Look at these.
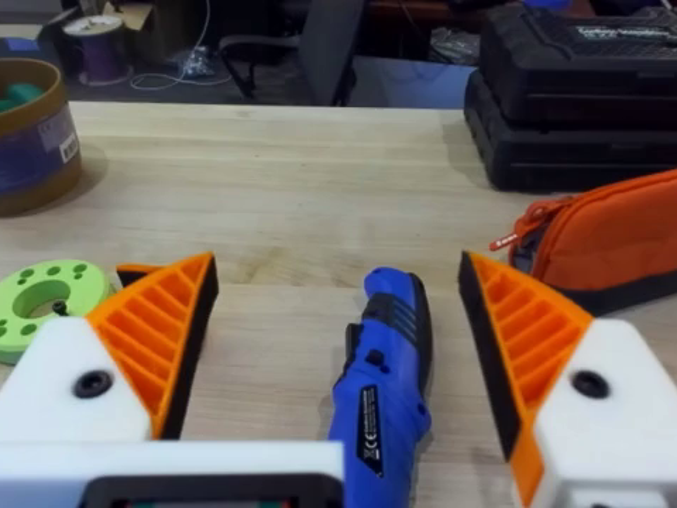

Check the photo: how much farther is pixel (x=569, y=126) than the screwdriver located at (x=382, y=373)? 16.2cm.
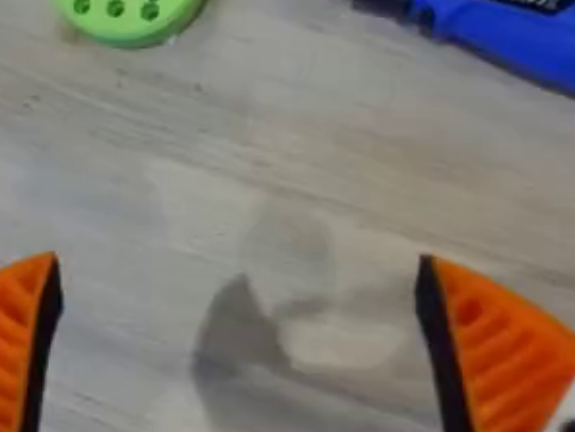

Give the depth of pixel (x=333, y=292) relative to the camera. 37.6cm.
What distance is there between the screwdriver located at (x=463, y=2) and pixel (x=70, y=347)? 26.8cm.
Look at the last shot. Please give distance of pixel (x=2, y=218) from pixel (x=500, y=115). 27.6cm.
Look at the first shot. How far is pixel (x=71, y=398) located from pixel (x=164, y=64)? 328.6cm.
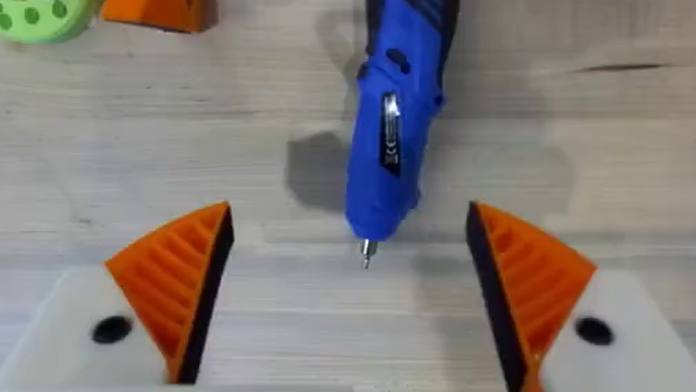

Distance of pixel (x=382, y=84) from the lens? 29.4cm.
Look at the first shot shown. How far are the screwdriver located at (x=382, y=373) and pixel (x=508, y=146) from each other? 26.6cm.
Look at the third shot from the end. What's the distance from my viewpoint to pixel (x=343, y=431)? 26.6cm.
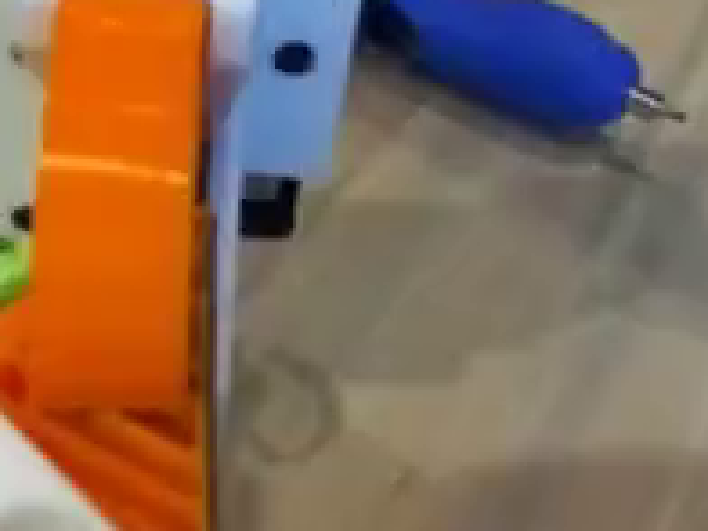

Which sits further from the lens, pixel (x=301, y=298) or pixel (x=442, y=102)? Pixel (x=442, y=102).
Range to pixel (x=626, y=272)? 47.9cm.
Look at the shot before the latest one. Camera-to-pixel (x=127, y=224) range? 36.9cm.
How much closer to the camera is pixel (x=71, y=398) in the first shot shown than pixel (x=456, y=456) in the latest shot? 28.1cm.
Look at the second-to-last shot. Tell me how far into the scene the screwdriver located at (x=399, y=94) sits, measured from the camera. 29.3cm.
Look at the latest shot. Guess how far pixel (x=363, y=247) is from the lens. 46.5cm.
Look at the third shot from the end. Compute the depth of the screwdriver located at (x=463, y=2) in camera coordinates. 34.6cm.
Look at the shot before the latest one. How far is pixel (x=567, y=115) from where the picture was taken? 33.3cm.
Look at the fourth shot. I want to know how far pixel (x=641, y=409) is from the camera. 42.5cm.
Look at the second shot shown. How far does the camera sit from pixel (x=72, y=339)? 38.3cm.
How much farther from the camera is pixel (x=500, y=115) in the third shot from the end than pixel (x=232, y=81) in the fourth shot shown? 20.6cm.
